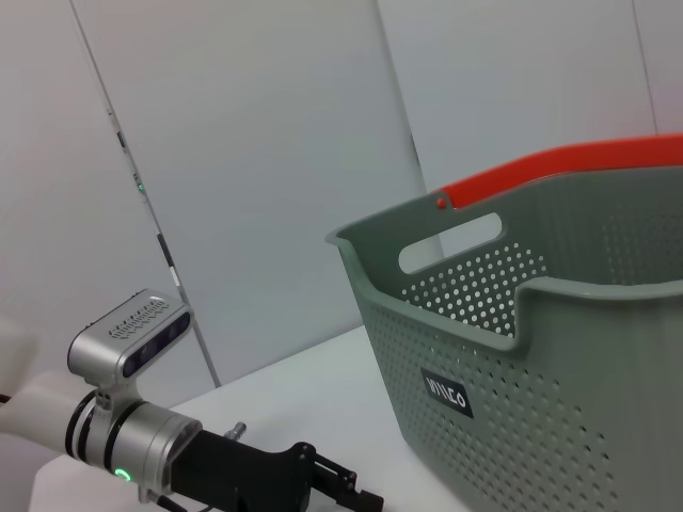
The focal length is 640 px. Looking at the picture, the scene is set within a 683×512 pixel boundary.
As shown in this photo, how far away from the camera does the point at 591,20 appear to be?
583 millimetres

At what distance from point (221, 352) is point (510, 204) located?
445mm

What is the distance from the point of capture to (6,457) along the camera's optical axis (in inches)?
31.46

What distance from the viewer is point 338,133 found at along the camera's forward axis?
0.880m

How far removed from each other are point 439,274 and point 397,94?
383 mm

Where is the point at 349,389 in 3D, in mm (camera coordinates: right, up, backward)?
(2, -148, -731)

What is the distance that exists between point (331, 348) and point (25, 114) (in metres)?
0.469

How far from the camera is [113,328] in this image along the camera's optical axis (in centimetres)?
48.1

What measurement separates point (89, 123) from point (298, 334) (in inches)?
14.88

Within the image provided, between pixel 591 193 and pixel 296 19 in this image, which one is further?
pixel 296 19

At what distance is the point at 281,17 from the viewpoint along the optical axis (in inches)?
32.81

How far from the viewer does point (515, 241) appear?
24.71 inches

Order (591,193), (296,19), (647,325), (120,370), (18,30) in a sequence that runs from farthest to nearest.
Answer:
(296,19), (18,30), (591,193), (120,370), (647,325)

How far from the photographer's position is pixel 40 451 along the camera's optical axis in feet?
2.658

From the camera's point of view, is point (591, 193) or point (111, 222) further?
point (111, 222)

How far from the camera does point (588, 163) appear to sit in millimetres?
591

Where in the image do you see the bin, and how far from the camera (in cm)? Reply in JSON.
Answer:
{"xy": [512, 352], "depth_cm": 32.1}

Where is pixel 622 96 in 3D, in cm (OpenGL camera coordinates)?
(24.4, 14.4, -58.0)
